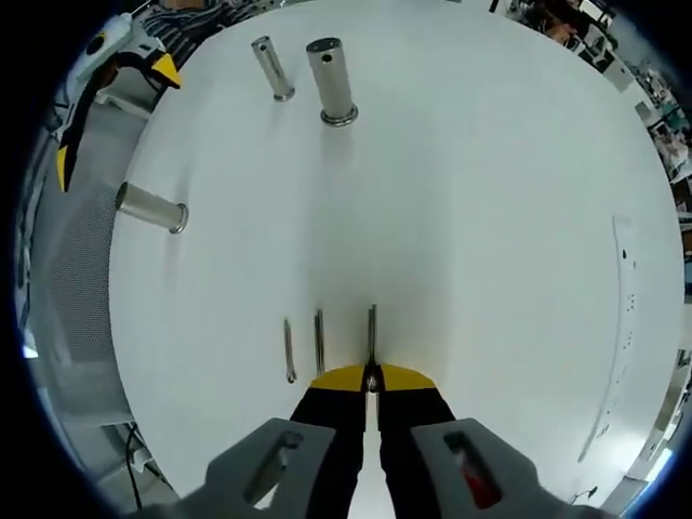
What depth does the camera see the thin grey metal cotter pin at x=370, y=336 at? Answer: 12.2 cm
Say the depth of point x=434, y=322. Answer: 12.1 cm
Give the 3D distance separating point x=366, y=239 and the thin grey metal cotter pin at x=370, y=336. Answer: 5.5 cm
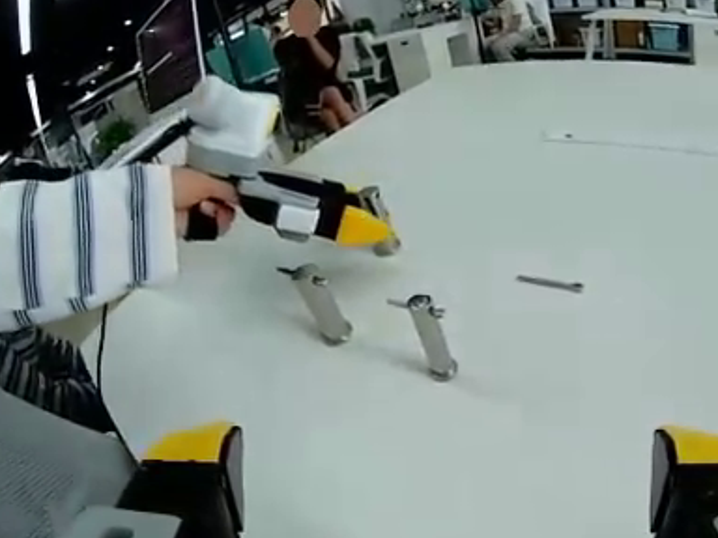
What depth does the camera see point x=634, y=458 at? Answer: 14.7 cm
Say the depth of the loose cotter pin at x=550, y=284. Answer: 26.6 cm
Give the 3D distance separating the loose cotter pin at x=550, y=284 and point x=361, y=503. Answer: 19.9 cm
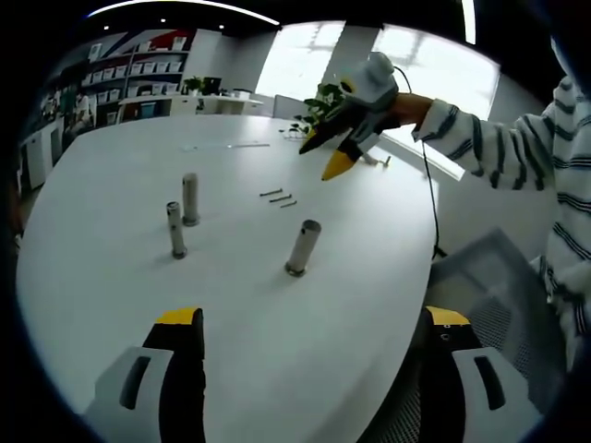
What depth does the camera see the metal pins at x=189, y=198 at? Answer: 19.8 cm
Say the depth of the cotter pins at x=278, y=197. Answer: 34.4 cm
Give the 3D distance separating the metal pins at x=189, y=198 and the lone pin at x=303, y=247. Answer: 14.5 cm
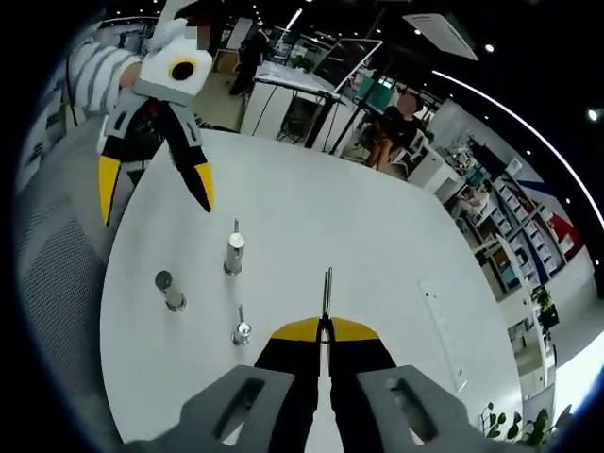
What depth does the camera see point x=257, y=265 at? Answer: 26.5 cm
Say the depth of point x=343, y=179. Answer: 53.4 cm
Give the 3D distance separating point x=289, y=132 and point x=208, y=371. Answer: 242.1 cm
